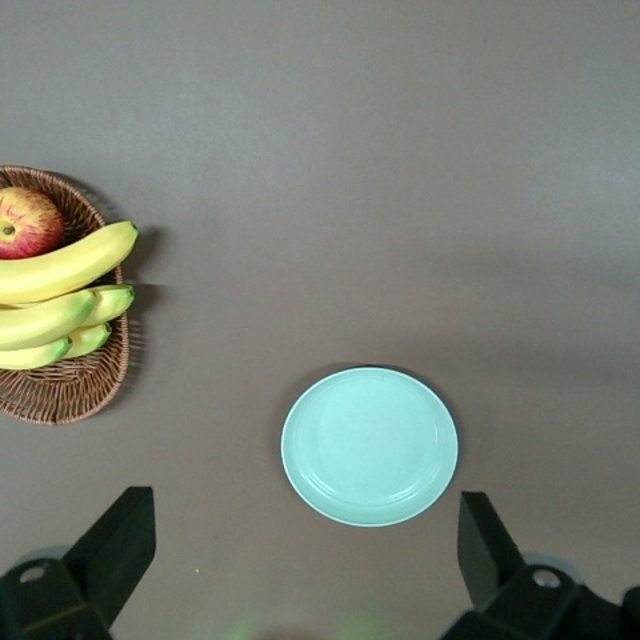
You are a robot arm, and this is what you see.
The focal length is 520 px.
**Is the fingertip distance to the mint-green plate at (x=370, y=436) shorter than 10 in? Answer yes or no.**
no

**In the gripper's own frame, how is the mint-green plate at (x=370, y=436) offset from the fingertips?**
right 1.7 in, down 4.1 in and forward 16.9 in

